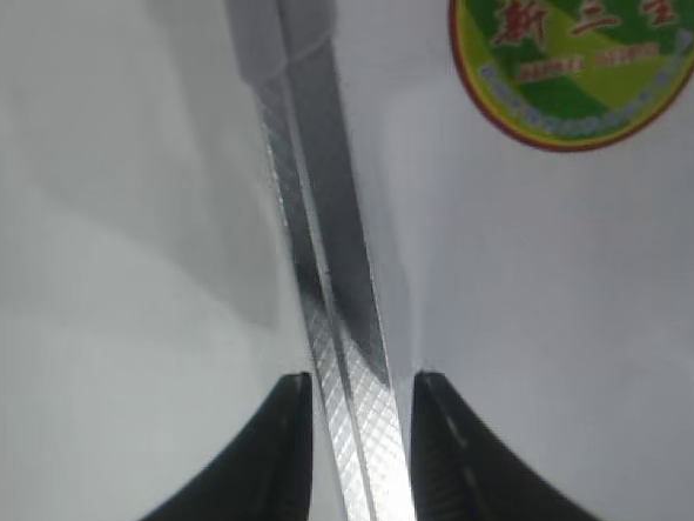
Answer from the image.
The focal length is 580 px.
gripper-frame vertical shift to the frame rail at (328, 269)	up 2.9 cm
the frame rail at (328, 269) forward distance from tips along the gripper's pointing direction	2.0 cm
